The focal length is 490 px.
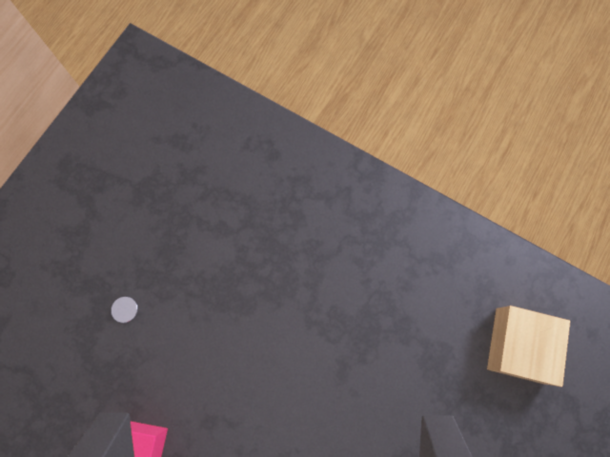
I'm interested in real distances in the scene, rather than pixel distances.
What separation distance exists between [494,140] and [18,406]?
1.355 metres

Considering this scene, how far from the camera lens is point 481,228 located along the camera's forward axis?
1.276 feet

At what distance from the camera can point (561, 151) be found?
1409 mm

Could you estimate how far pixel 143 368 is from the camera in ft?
1.167

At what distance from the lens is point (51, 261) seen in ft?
1.222

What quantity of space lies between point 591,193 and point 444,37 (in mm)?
626

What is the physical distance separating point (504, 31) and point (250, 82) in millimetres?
794

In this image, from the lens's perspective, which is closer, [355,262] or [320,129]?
[355,262]

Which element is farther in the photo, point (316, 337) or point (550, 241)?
point (550, 241)

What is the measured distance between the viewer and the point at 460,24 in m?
1.500

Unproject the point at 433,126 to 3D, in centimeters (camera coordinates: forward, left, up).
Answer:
(141.6, -37.1, 29.7)

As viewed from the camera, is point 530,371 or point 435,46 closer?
point 530,371

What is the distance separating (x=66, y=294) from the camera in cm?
36.7

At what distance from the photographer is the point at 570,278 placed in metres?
0.381

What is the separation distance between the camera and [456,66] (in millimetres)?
1465

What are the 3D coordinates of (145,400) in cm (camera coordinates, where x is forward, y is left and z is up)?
(35.1, 11.5, -12.3)

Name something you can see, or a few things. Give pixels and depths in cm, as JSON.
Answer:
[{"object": "coin", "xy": [124, 309], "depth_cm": 36.3}, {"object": "block", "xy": [529, 346], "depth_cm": 34.4}, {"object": "cube", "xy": [148, 440], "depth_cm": 31.5}]

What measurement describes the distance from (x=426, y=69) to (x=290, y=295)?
126.3 centimetres
